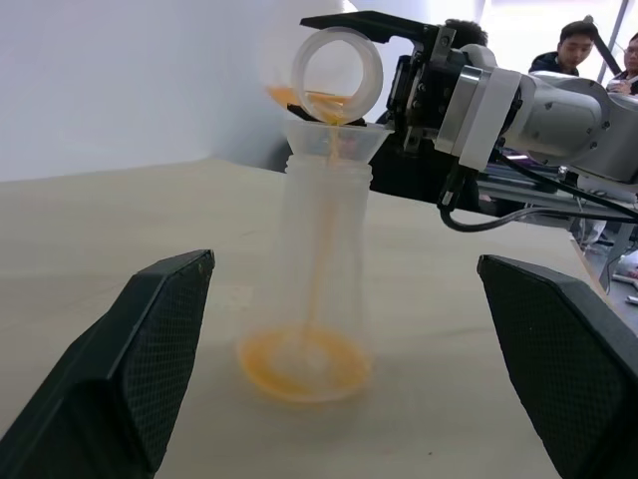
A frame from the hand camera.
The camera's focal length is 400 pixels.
Of the point at (548, 385) and the point at (597, 85), which has the smaller depth?
=> The point at (548, 385).
Of the point at (384, 34) and the point at (161, 334), which has the smaller depth?
=> The point at (161, 334).
Of the point at (448, 28) and the point at (592, 449), which has the smaller depth?
=> The point at (592, 449).
Of the orange liquid at (304, 364) and the point at (549, 428), which has the smaller depth?
=> The point at (549, 428).
